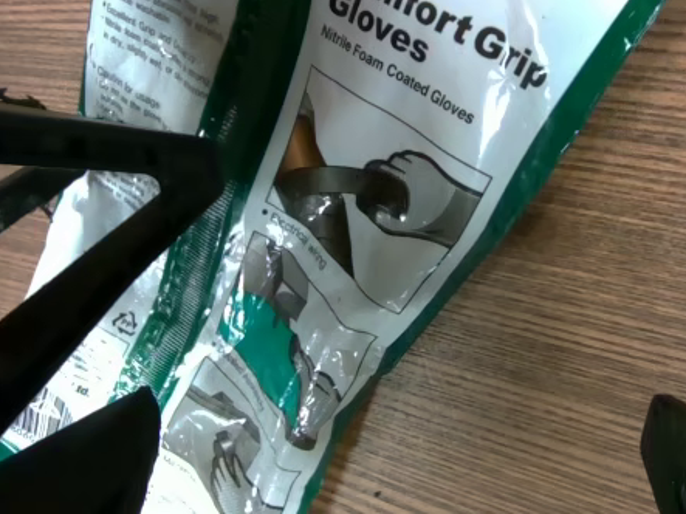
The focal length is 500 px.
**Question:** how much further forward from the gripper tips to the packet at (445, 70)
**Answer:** 3.5 centimeters

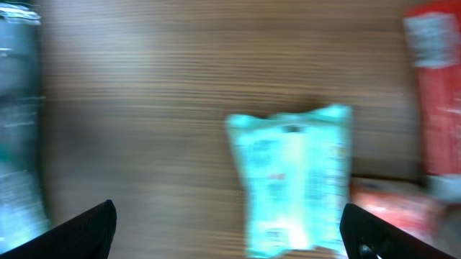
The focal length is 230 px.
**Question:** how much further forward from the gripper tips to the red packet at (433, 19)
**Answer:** 9.0 centimeters

